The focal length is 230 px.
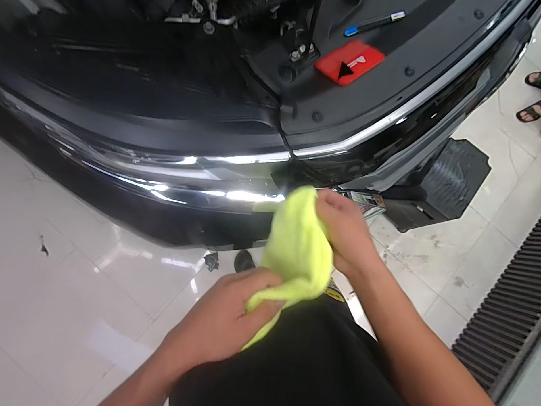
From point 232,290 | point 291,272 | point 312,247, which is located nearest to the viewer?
point 232,290

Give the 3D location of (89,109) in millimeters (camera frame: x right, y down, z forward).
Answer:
(-253, -131, 323)

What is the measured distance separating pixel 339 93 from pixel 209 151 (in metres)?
0.236

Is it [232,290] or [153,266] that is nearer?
[232,290]

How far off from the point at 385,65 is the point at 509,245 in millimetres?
1747

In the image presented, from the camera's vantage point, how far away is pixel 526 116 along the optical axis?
1.537 m

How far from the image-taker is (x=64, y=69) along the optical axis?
0.305 meters

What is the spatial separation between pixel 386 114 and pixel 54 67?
19.66 inches

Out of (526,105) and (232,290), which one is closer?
(232,290)

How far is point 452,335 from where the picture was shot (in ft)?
4.458

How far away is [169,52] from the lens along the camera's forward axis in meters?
0.341

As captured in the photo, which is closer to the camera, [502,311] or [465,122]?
[502,311]

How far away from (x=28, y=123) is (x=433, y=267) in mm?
1773

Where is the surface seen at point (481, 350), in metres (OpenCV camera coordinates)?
(1.126, 0.788, 1.232)

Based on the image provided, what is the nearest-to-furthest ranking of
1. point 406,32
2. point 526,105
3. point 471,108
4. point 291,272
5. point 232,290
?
point 232,290 < point 291,272 < point 406,32 < point 471,108 < point 526,105

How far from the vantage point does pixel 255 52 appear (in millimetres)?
377

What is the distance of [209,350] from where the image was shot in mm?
249

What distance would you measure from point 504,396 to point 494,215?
37.53 inches

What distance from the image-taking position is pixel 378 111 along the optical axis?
40.3 cm

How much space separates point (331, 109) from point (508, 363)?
157.5 centimetres

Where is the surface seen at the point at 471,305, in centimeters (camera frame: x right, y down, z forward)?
(119.9, 61.2, 137.5)

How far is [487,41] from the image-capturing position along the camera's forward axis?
1.484ft

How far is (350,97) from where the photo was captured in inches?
15.35
